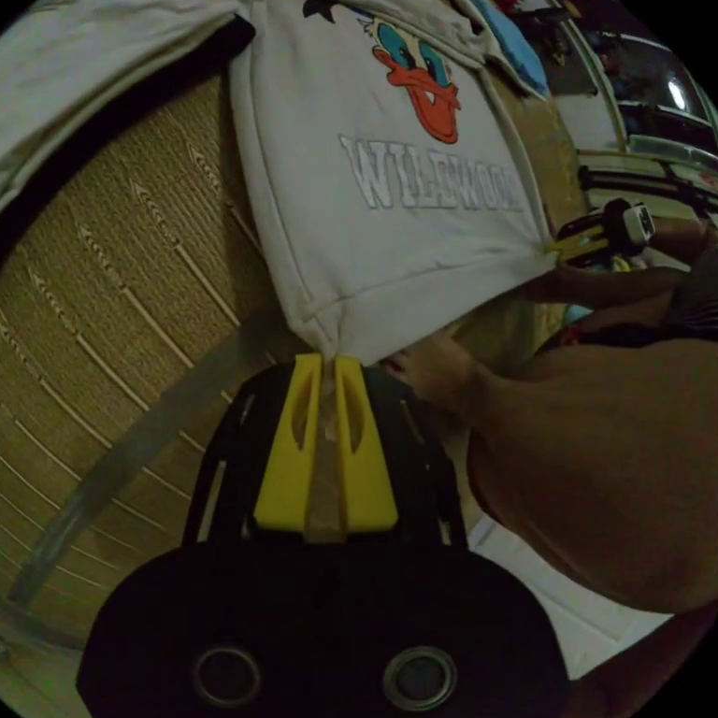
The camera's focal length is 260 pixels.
Tell me the distance between the spot at (374, 264) and the spot at (508, 414). (Unit: m) Answer in a sentence.
They're about 0.211 m apart.
Work out how far the spot at (179, 376) is from the spot at (121, 403). (Unit: m) Answer in a sentence.
My estimate is 0.056 m.
How far apart are the spot at (177, 390) and the spot at (367, 251) in real space, point to point, in m? Tell me briefly.
Roughly 0.215 m in a straight line.
Depth of the spot at (177, 390) from the viewer, in m? Tell me briefly.
Approximately 0.181 m.
The spot at (121, 403) and the spot at (374, 264): which of them is farther from the lens? Answer in a sentence.
The spot at (374, 264) is farther.
Which one is farther, camera-wise: the spot at (367, 251) or the spot at (179, 376)? Answer in a sentence.
That would be the spot at (367, 251).
